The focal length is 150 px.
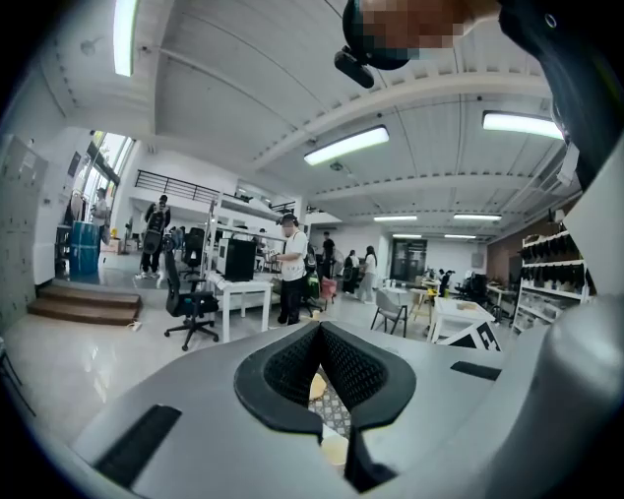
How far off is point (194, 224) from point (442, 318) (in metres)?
9.429

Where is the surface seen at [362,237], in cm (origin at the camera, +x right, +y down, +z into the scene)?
(187.9, -43.9, 532.7)

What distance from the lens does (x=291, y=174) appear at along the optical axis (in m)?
3.121

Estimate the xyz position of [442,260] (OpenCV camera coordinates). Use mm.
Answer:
(5068, 433, 4663)

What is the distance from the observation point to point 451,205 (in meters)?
2.974

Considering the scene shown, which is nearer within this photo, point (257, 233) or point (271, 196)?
point (257, 233)

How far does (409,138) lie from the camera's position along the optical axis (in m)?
1.538

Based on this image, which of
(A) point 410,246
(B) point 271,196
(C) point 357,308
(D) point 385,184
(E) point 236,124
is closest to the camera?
(E) point 236,124

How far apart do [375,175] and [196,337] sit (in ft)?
12.891

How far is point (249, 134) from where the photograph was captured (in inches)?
74.59

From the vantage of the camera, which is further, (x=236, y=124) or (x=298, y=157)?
(x=298, y=157)

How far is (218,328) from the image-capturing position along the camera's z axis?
1754 mm

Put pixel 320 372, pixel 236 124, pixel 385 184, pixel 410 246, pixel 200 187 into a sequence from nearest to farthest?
1. pixel 320 372
2. pixel 236 124
3. pixel 385 184
4. pixel 410 246
5. pixel 200 187

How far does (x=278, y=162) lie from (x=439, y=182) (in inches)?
123.69

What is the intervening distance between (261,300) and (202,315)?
116.7 cm

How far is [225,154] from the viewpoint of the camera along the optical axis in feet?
7.652

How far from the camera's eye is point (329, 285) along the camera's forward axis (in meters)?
3.237

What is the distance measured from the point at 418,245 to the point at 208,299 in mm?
6550

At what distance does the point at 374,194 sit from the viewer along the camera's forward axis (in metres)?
3.436

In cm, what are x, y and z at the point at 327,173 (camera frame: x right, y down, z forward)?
(31.7, -159.7, 291.1)

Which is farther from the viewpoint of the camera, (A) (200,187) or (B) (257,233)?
(A) (200,187)

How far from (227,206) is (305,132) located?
1.714 m

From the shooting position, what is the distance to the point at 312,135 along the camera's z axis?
65.36 inches
